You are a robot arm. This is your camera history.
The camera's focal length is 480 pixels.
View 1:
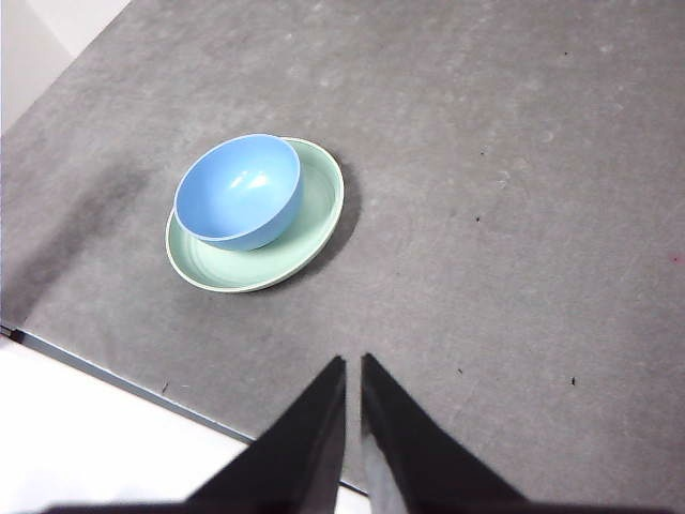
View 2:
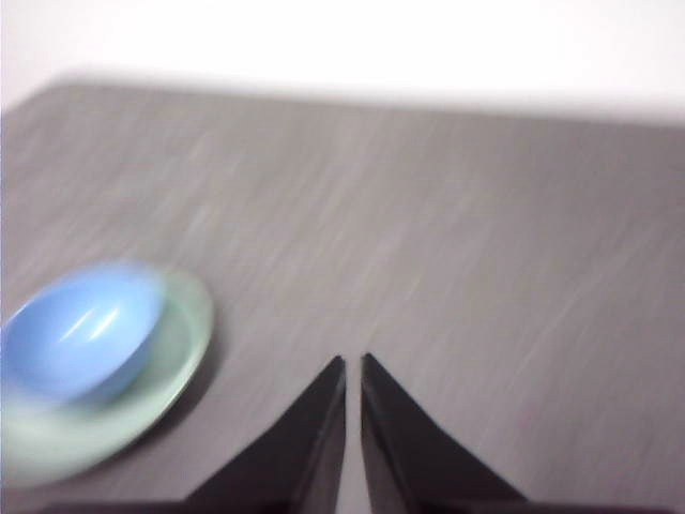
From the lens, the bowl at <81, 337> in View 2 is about 46 centimetres away.
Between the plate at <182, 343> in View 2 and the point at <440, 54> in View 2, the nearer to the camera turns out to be the plate at <182, 343> in View 2.
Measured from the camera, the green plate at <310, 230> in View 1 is 50 centimetres away.
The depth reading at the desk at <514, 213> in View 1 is 45 centimetres.
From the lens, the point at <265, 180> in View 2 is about 69 centimetres away.
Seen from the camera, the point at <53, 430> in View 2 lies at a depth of 41 centimetres.
